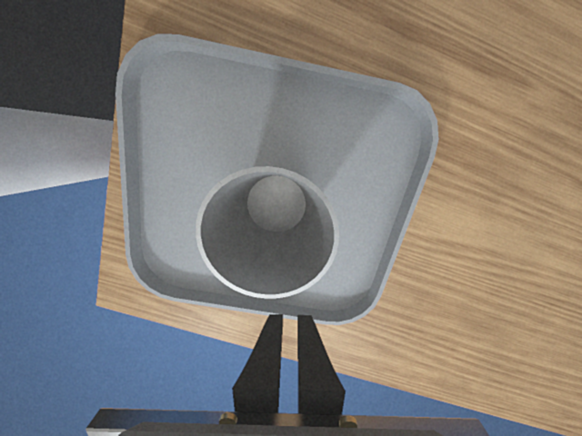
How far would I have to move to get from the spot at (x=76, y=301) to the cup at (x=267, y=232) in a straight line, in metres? 1.722 m.
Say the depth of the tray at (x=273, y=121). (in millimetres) 192 mm.
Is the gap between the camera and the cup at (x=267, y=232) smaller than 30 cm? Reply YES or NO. YES.
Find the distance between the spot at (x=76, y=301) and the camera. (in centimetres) 130.3 cm.
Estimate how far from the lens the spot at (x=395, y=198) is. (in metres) 0.214 m.
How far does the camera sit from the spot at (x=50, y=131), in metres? 0.249 m.
